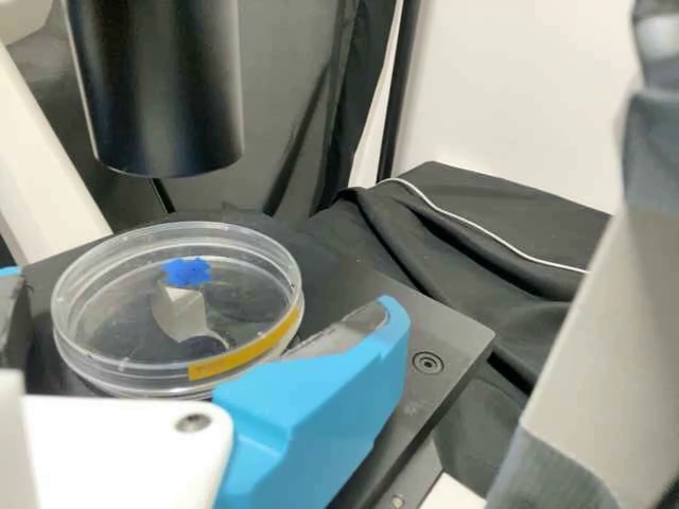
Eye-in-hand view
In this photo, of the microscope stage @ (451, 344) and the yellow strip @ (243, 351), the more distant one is the microscope stage.
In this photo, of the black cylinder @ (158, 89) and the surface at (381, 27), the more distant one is the surface at (381, 27).
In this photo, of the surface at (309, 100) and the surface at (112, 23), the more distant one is the surface at (309, 100).
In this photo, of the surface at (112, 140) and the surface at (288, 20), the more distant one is the surface at (288, 20).
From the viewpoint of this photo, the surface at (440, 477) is 16.0 centimetres away.
